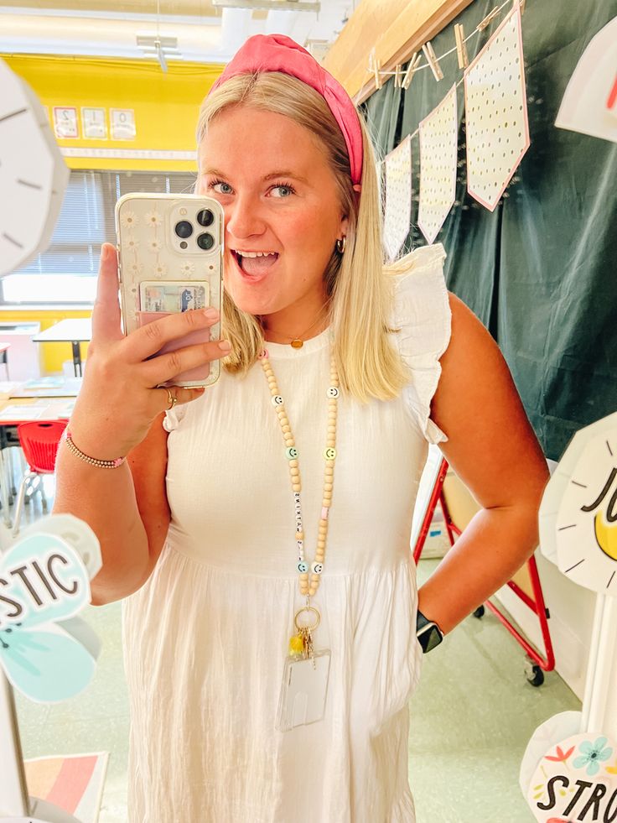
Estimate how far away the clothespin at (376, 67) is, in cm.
159.6
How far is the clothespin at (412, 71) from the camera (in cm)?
144.6
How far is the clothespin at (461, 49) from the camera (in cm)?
110.5
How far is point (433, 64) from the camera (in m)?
1.273
